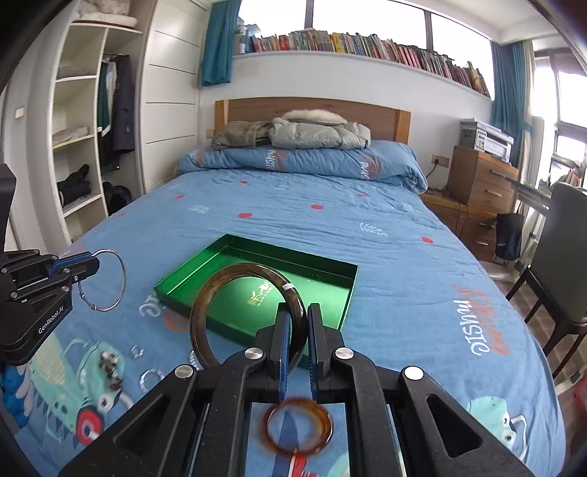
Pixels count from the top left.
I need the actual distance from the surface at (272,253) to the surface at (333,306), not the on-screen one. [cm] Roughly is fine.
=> 18 centimeters
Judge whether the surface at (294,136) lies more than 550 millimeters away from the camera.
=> yes
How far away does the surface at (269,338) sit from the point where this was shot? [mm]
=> 89 millimeters
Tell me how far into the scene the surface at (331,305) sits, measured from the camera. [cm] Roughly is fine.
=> 37 centimeters
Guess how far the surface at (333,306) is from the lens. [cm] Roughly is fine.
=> 37 centimeters
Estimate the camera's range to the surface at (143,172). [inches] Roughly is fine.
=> 48 inches
